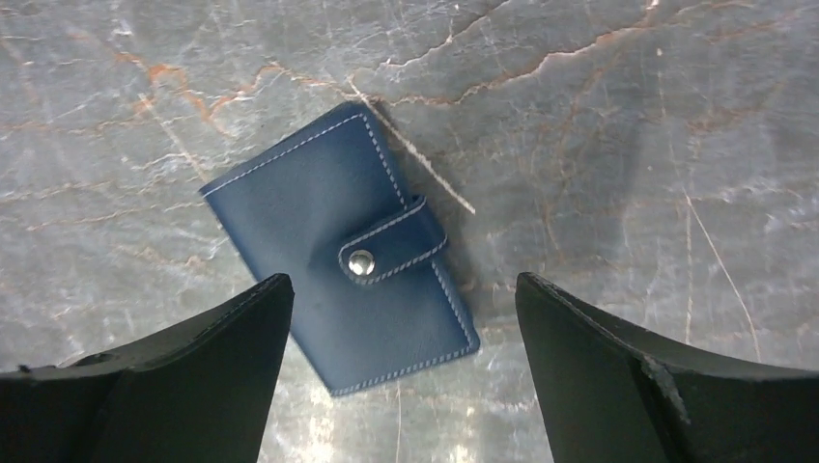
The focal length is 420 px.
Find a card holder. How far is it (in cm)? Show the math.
Pixel: (325, 221)
Endpoints: (280, 142), (420, 368)
Apparent span = √((420 − 280)² + (368 − 142)²) = 266 px
Physical span ≈ 10.5 cm
Depth = focal length × physical span ÷ apparent span = 420 × 10.5 ÷ 266 = 16.6 cm
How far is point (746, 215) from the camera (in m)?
0.144
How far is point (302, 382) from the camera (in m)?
0.208
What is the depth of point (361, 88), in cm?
15.3
